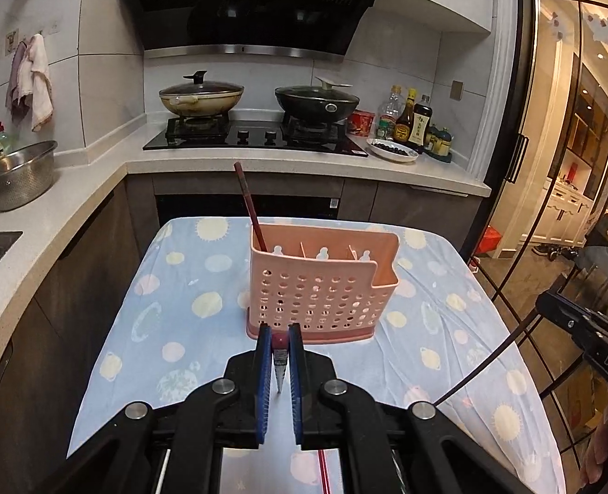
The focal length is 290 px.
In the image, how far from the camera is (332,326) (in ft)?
1.201

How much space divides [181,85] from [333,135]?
601 millimetres

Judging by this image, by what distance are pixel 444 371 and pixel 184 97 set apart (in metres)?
0.989

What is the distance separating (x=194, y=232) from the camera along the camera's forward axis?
0.525 m

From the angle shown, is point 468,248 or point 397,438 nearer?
point 397,438

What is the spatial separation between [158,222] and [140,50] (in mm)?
827

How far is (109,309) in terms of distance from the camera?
62.8 cm

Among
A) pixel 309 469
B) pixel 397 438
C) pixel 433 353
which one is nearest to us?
pixel 397 438

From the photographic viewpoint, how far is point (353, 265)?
30.1 centimetres

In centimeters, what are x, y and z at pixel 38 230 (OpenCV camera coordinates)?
(-52.1, -4.0, 38.0)

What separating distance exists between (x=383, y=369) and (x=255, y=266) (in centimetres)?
22.2

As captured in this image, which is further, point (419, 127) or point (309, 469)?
point (419, 127)

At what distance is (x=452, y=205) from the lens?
997 mm

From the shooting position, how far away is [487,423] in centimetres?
28.2

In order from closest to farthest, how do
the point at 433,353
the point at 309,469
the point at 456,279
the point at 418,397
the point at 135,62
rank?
the point at 309,469, the point at 418,397, the point at 433,353, the point at 456,279, the point at 135,62

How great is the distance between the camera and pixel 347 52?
3.620 ft

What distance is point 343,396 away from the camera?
7.3cm

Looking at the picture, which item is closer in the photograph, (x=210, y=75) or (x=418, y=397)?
(x=418, y=397)

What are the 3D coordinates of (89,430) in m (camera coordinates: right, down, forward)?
(-0.236, 0.207, 0.200)

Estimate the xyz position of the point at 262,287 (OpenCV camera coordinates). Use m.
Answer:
(-0.046, 0.045, 0.314)

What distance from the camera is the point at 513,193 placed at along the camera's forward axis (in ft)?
5.778

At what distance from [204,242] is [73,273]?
1.021 feet

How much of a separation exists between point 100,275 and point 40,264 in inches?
10.81
